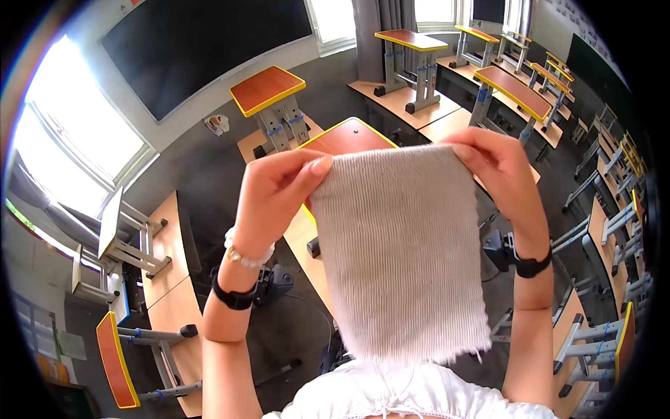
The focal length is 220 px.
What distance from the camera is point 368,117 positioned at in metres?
1.53

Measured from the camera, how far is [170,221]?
40.30 inches

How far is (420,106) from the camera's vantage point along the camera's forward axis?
3.302ft

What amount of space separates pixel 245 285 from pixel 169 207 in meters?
1.26

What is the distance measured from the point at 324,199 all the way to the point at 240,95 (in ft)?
2.49

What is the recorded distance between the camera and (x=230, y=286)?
21.7cm

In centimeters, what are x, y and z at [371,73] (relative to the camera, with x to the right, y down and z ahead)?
(27.0, -98.3, 114.1)

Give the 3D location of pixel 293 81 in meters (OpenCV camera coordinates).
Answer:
(-0.132, -0.500, 0.635)

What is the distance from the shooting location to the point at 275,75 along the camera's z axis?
2.181 feet

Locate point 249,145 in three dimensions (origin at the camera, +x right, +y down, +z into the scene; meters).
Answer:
(-0.446, -0.429, 1.071)

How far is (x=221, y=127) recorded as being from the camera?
1.04 meters

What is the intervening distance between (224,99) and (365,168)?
3.738 ft

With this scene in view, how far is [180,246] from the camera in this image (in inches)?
36.63

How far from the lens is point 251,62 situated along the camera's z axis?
809 millimetres

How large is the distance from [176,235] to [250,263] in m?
1.12

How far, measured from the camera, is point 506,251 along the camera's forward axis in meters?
0.21
